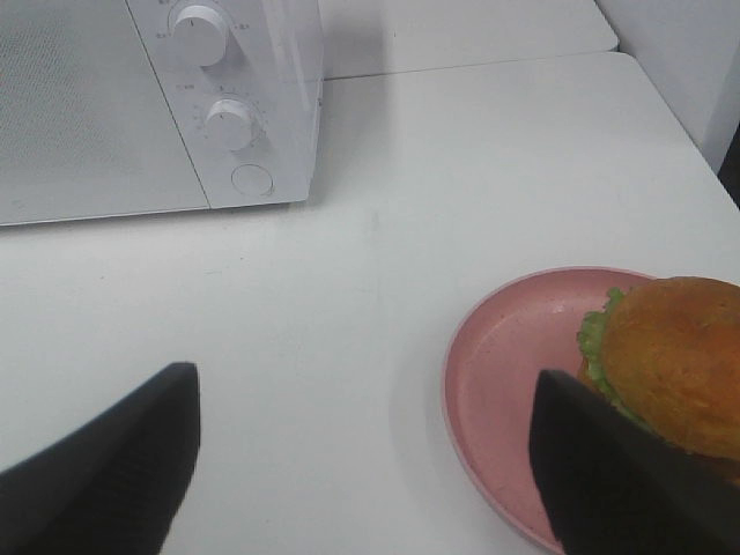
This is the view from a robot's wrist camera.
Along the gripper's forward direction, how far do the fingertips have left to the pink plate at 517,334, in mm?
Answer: 272 mm
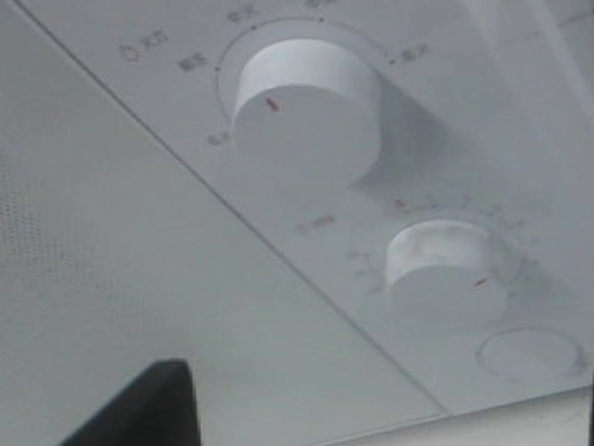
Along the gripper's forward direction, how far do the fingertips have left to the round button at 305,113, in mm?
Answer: 77 mm
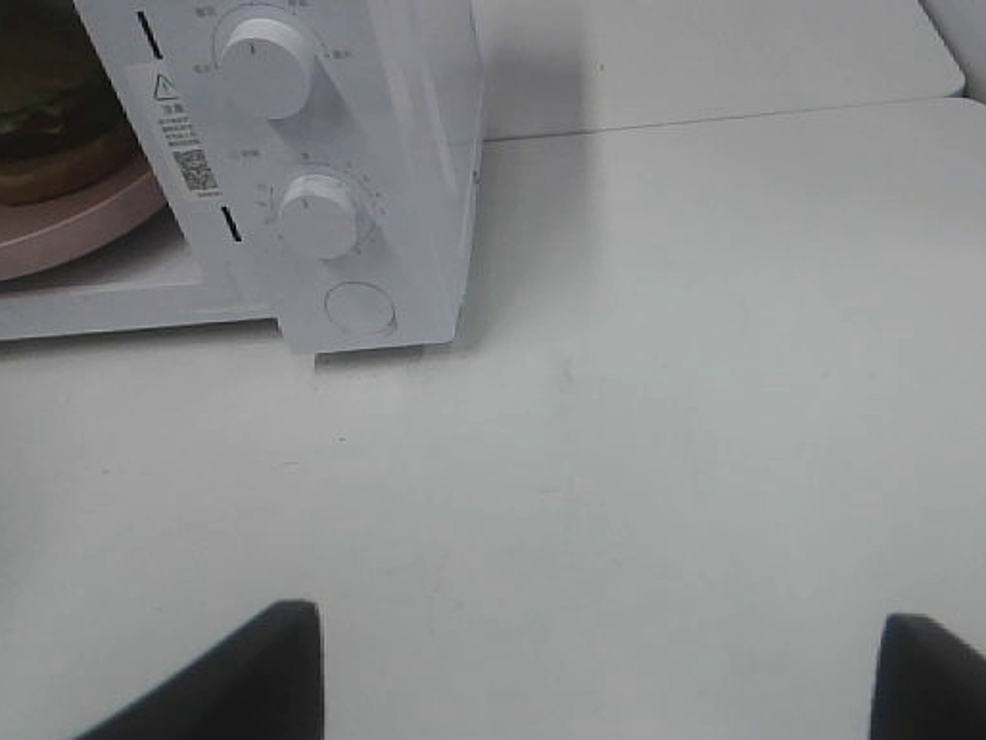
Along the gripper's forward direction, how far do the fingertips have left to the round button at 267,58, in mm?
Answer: 317 mm
